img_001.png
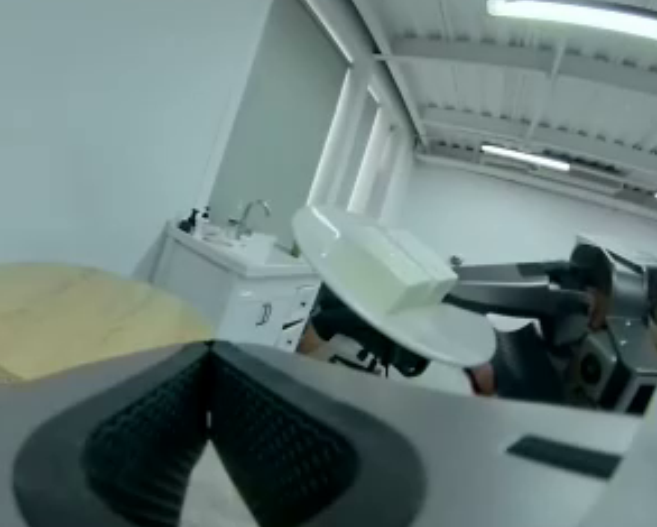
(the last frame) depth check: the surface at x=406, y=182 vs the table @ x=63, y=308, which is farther The surface at x=406, y=182
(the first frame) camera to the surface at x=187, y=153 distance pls 1.42 metres
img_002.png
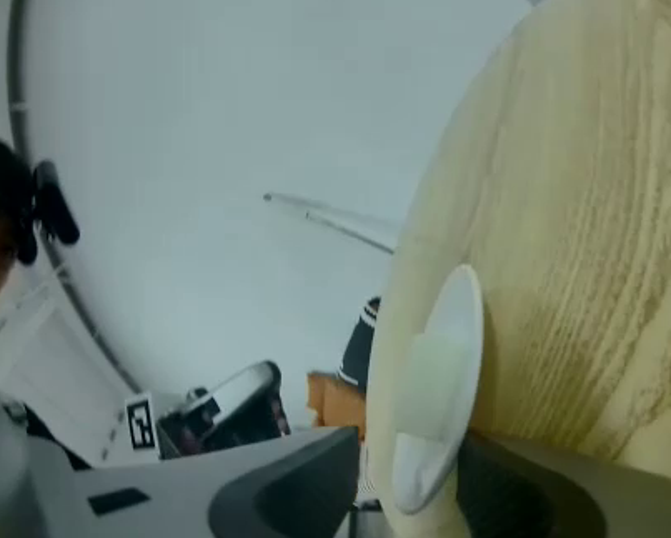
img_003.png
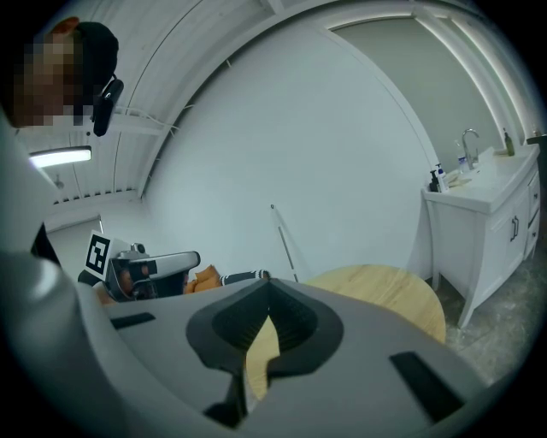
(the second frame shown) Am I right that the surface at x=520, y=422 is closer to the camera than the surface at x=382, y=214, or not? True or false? True
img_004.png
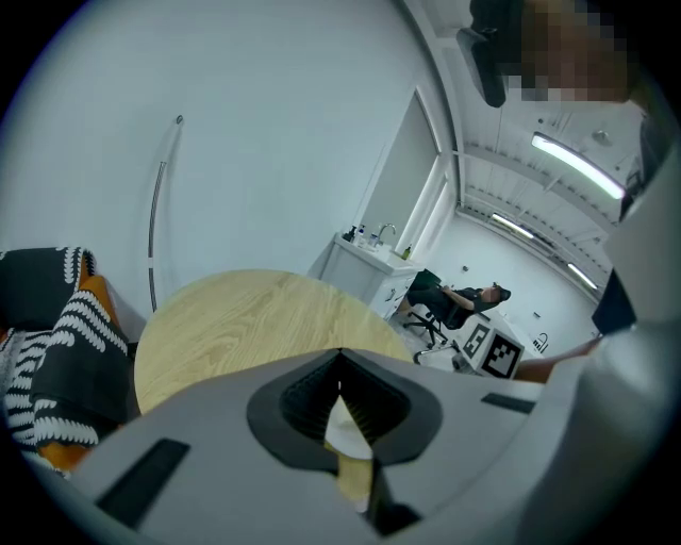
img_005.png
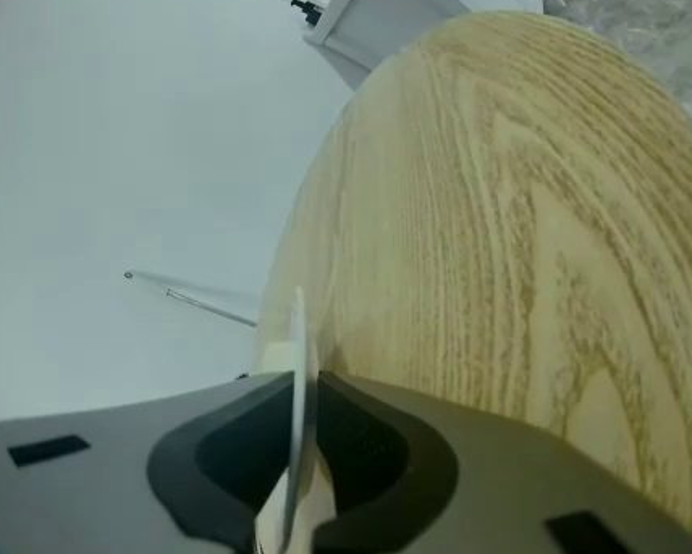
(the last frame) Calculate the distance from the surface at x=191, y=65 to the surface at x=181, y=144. 0.28 metres
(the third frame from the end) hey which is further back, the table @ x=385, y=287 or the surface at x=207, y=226 The surface at x=207, y=226
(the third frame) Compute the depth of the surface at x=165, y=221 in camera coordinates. 1.79 metres
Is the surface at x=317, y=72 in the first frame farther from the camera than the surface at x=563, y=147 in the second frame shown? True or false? True
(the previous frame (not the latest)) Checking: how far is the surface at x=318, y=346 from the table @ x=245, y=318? 0.17 metres
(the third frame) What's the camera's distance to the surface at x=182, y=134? 1.27 metres
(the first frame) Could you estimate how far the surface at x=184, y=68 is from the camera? 1.21 metres
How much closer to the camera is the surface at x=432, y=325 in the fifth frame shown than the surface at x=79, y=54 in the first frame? 0.67 metres
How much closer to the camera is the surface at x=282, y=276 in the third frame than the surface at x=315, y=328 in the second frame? 0.22 metres
